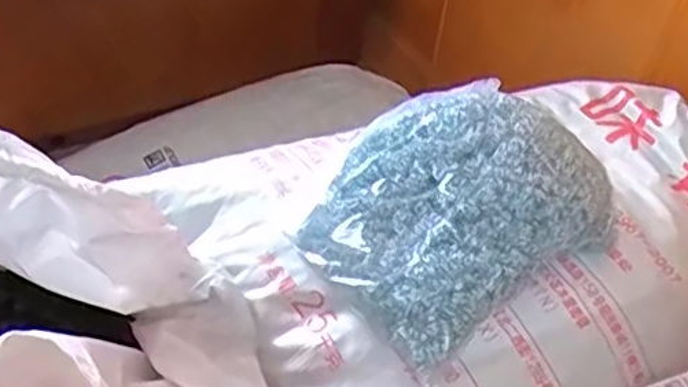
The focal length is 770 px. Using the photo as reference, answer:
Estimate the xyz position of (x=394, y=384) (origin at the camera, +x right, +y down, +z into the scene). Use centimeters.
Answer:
(3.5, 13.2, 53.1)

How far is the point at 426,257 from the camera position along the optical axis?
533 millimetres

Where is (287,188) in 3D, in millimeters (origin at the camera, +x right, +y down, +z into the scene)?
(-46, -4, 619)

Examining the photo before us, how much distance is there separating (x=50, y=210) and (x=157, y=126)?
1.383 ft

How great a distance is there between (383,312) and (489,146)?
0.155 m

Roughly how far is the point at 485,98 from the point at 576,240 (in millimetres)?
135

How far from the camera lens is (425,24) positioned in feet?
4.041

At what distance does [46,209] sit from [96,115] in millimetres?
522

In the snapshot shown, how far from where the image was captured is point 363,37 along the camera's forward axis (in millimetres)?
1253

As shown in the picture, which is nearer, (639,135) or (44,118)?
(639,135)

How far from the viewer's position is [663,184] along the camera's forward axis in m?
0.716

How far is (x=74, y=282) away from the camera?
1.945 feet

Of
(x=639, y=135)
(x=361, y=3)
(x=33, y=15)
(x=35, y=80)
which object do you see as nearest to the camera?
(x=639, y=135)

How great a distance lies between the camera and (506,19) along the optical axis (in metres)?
1.076

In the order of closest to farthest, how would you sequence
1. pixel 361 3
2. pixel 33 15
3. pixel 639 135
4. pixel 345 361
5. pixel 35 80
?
pixel 345 361, pixel 639 135, pixel 33 15, pixel 35 80, pixel 361 3

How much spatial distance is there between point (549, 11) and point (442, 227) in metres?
0.549

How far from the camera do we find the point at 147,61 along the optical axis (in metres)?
1.048

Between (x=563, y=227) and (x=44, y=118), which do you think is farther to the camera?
(x=44, y=118)

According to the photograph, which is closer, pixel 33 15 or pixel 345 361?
pixel 345 361

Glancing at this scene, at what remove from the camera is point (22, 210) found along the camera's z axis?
580mm

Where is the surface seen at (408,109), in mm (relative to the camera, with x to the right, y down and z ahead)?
(51, -67, 615)

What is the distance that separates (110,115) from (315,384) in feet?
2.188

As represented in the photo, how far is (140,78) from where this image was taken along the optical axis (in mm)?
1063
